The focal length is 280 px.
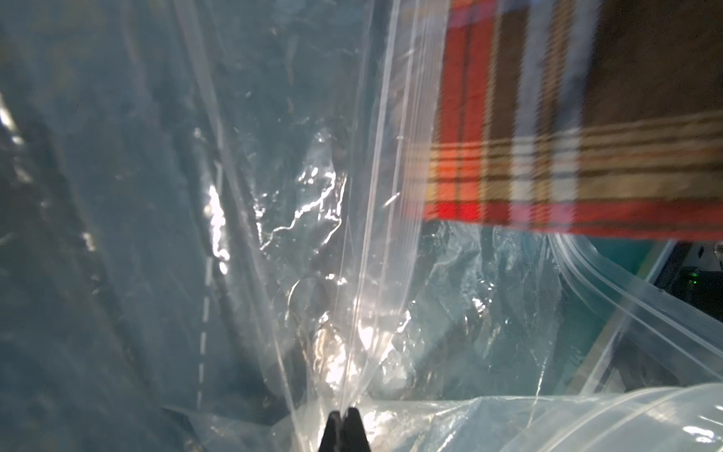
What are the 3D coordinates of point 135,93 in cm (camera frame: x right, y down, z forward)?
(-6.0, -3.3, 7.2)

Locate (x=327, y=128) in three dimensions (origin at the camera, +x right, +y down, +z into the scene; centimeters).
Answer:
(-1.1, -3.0, 9.2)

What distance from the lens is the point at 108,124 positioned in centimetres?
7.1

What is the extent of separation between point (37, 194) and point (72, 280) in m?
0.022

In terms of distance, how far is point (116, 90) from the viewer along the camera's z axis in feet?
0.231

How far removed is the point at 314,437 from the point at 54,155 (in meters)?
0.123

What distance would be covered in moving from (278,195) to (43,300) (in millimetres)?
67

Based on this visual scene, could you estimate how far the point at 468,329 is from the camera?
0.510 ft

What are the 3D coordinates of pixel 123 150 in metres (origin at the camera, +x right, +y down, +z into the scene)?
(-0.064, -0.019, 0.073)

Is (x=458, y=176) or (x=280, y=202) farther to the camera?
(x=458, y=176)

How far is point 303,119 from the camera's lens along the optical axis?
90mm

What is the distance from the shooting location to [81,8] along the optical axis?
6.6 cm

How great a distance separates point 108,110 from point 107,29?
1.8 cm

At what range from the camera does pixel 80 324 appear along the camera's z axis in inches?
2.92

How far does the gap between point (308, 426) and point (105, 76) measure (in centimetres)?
13.0

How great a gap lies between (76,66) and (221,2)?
0.128ft

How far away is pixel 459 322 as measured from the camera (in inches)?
5.98

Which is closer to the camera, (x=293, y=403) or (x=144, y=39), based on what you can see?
(x=144, y=39)

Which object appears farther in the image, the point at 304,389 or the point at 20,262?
the point at 304,389

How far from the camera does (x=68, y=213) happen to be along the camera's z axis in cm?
7.0

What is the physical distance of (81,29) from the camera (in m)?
0.066
